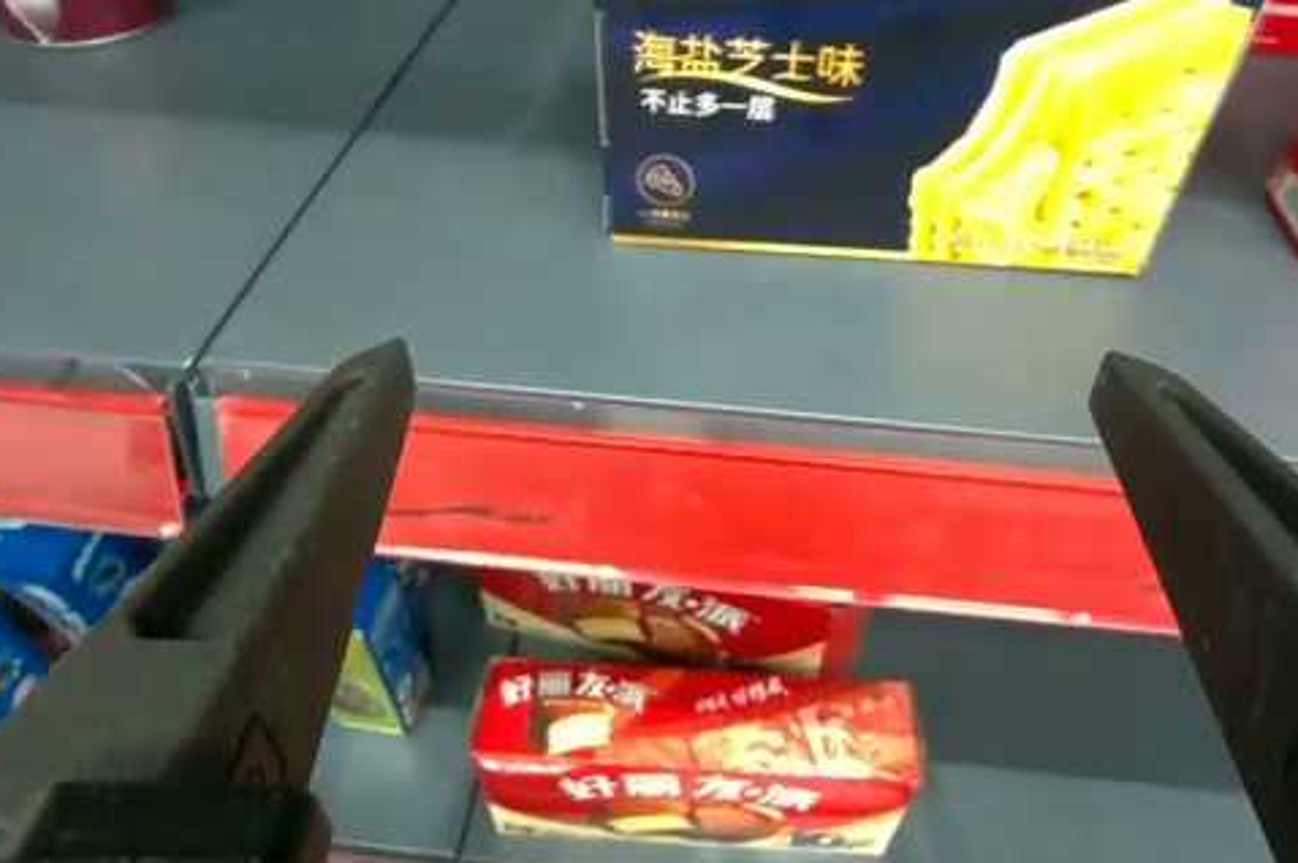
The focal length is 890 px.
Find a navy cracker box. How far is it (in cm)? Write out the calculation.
Position in the image: (913, 85)
Opposite edges: (604, 93), (1220, 93)
Size in pixels = 1220 - 604 = 616 px
Real size ≈ 16.1 cm
Depth = focal length · real size / size in pixels = 890 · 16.1 / 616 = 23.3 cm
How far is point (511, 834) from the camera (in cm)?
52.8
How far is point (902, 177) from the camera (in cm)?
25.2
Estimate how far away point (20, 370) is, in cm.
23.2
